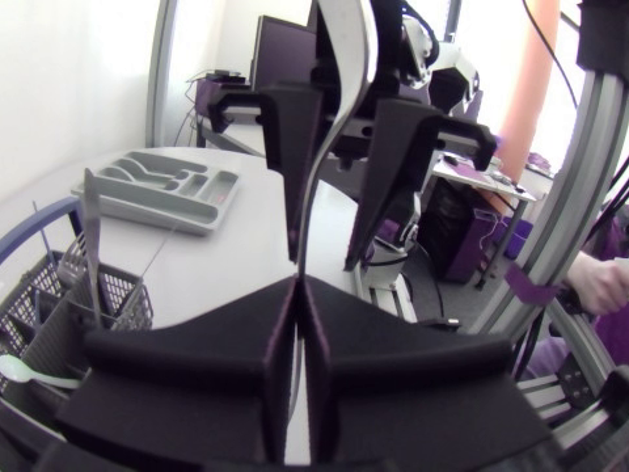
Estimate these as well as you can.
Input: Taking depth into account, what's the distance between the spot at pixel [405, 156] and the spot at pixel [528, 290]? Tell me briefly.
Output: Looks like 5.4 in.
Input: i need the depth for the spot at pixel [186, 248]
Tell me briefly.
Output: Roughly 20.4 in from the viewpoint.
Input: how far between the spot at pixel [184, 102] and the spot at pixel [478, 26]
Answer in a sentence.
Output: The distance is about 100.5 in.
Input: Tell me which of the spot at pixel [184, 102] and the spot at pixel [478, 26] is more distant from the lens. Answer in a sentence.
Output: The spot at pixel [478, 26] is further.
Input: Ranking the spot at pixel [495, 41] and the spot at pixel [490, 308] by distance from the camera, which comes out farther? Answer in a sentence.
Output: The spot at pixel [495, 41] is farther.
Input: Work out which of the spot at pixel [528, 290] and the spot at pixel [405, 156] is closer to the camera. Tell me briefly.
Output: The spot at pixel [405, 156], it seems.
